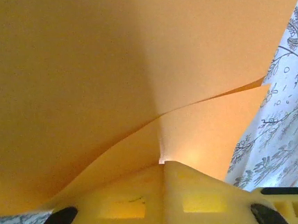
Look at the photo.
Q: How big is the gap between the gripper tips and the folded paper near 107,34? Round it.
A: The fingertips are 6 centimetres from the folded paper near 107,34.
